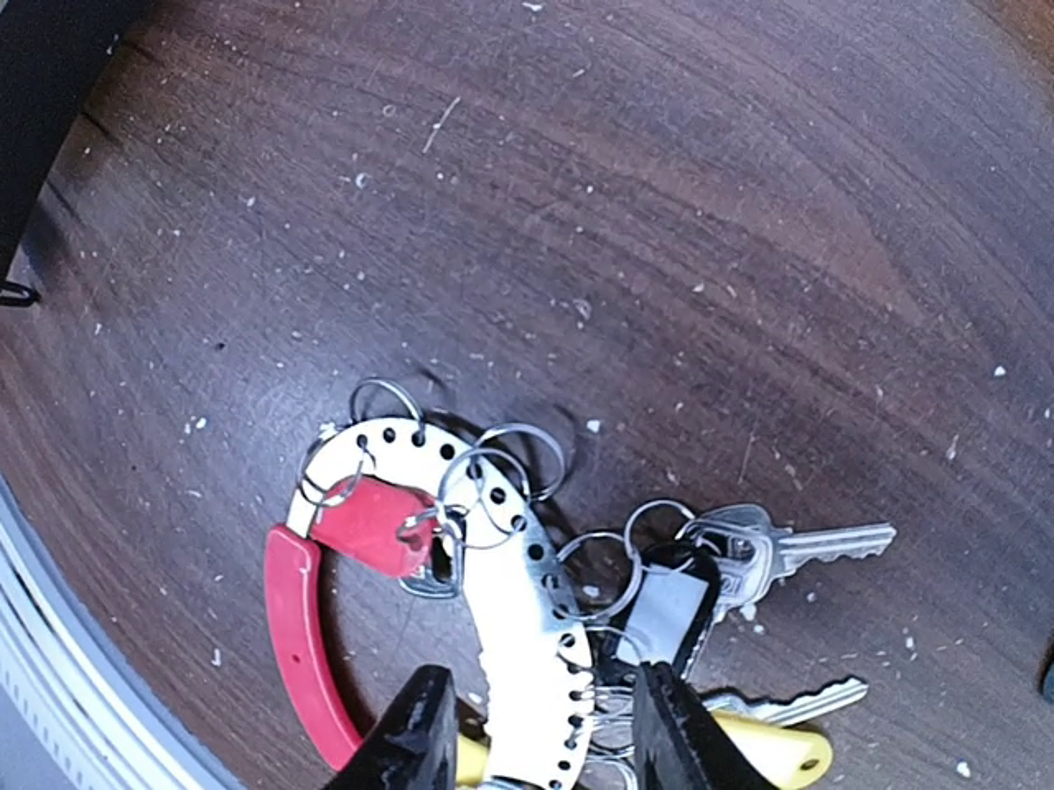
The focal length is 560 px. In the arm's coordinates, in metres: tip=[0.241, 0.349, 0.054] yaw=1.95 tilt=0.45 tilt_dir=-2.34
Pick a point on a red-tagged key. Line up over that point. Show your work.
Red-tagged key: at (359, 527)
Going straight down, the gripper lands at: (573, 617)
Gap right in the image ≈ -0.054 m
Gap up in the image ≈ 0.021 m
Image right, in the arm's axes = (cos(yaw), sin(yaw)) = (cos(1.95), sin(1.95)) = (-0.370, 0.929)
Image up, in the arm's axes = (-sin(yaw), cos(yaw)) = (-0.929, -0.370)
Move = gap right * image right + gap up * image up = -0.054 * (-0.370, 0.929) + 0.021 * (-0.929, -0.370) = (0.000, -0.058) m
Goal = tip + move = (0.241, 0.349) + (0.000, -0.058) = (0.241, 0.291) m
Length of the move = sqrt(0.000^2 + (-0.058)^2) = 0.058 m
Already lined up (within 0.02 m)? 0.058 >= 0.02, so no
